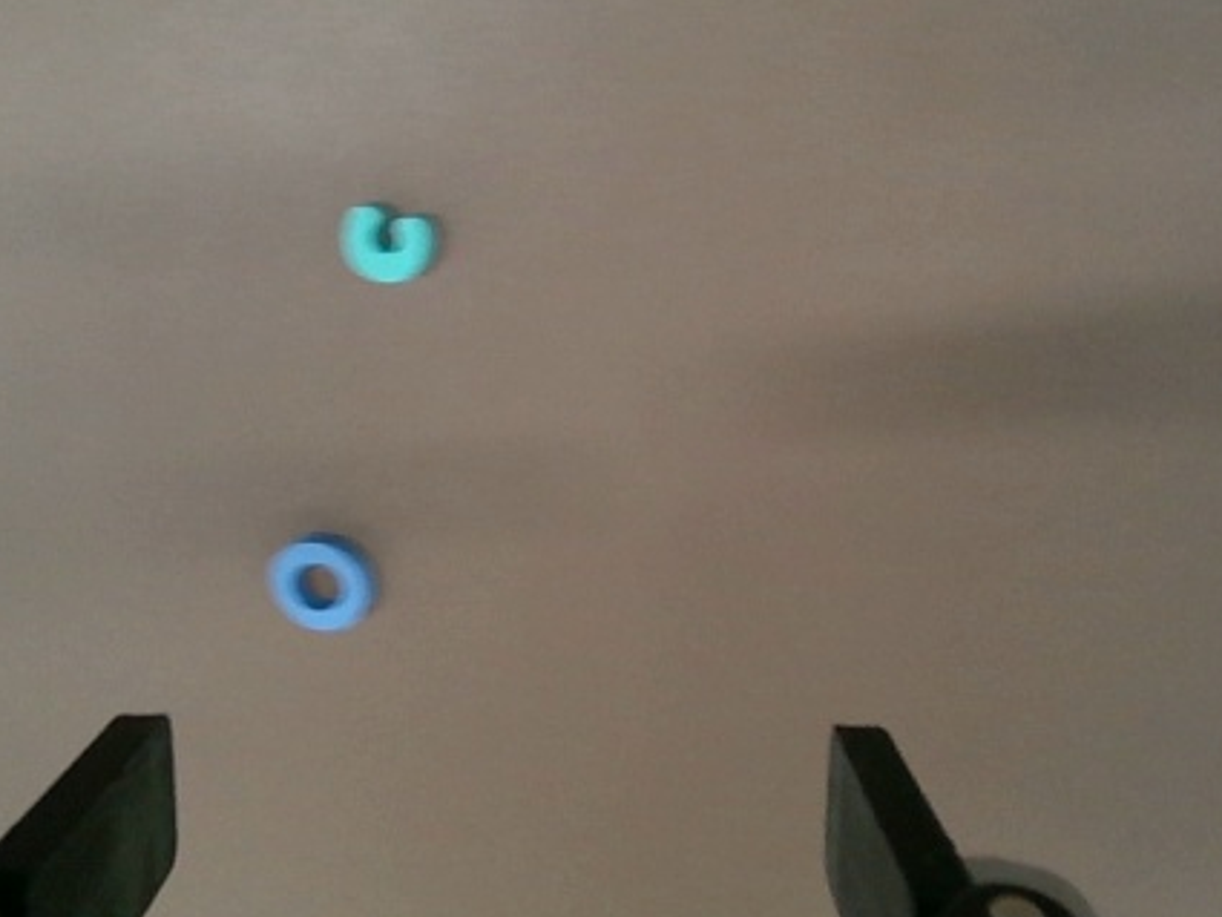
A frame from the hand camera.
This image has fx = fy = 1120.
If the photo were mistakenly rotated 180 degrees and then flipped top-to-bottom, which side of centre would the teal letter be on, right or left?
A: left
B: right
B
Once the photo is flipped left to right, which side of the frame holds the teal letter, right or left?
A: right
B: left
A
